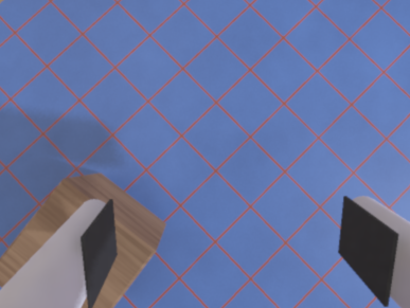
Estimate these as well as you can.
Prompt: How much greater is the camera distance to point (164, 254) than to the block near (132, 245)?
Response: That's about 4.7 centimeters.

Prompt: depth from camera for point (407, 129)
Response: It's 16.2 centimeters away.

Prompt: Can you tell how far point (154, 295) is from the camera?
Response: About 15.2 centimeters from the camera.

